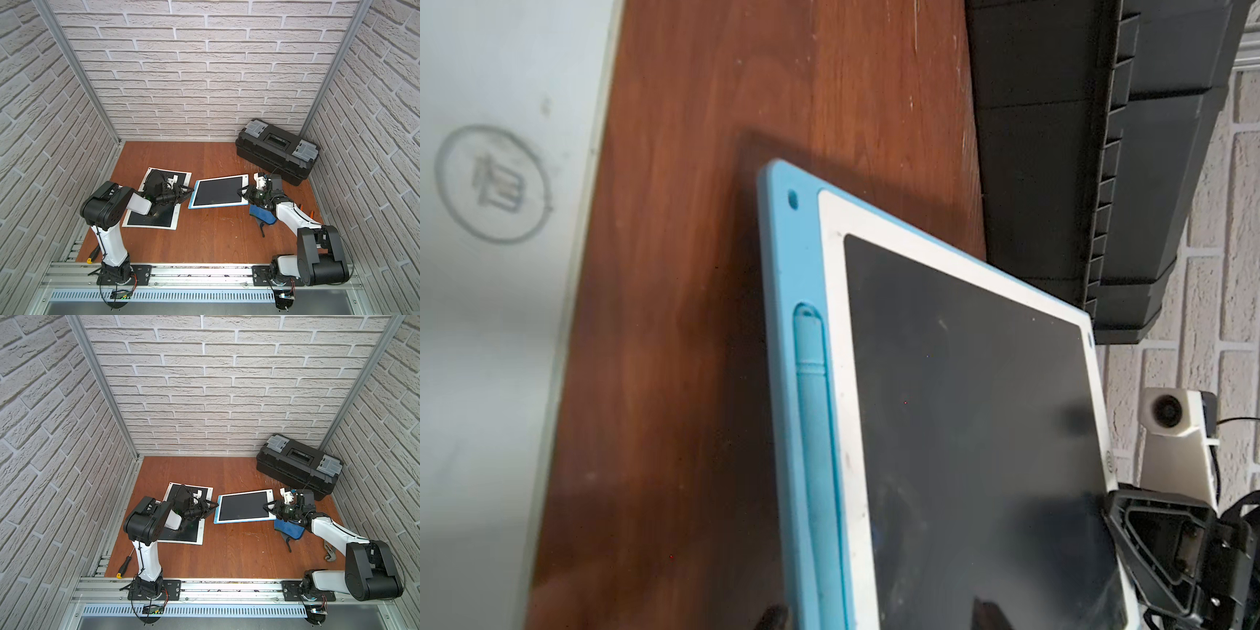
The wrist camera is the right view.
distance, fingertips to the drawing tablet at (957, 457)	7.0 centimetres
